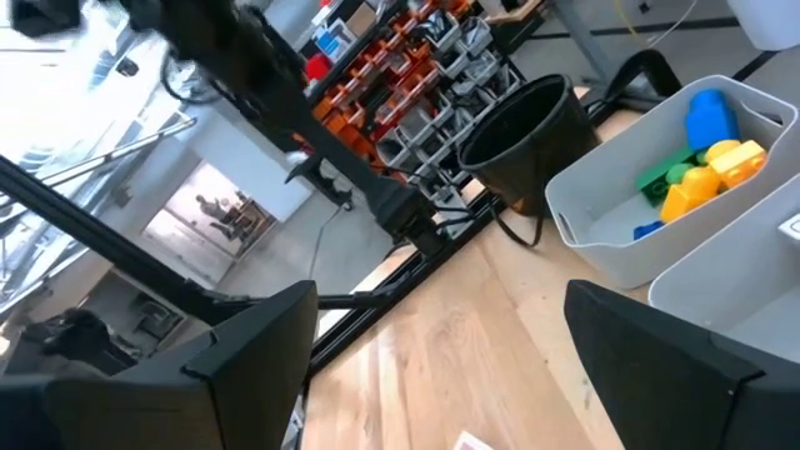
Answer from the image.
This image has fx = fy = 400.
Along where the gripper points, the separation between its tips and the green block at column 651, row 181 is 31.5 centimetres.
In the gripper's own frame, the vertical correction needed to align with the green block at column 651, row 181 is 4.7 centimetres down.
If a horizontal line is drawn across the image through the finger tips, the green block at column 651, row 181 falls above it.
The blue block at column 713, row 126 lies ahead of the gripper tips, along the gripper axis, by 28.1 centimetres.
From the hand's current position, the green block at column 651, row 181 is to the right.
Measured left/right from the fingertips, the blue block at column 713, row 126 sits 27.5 centimetres right.
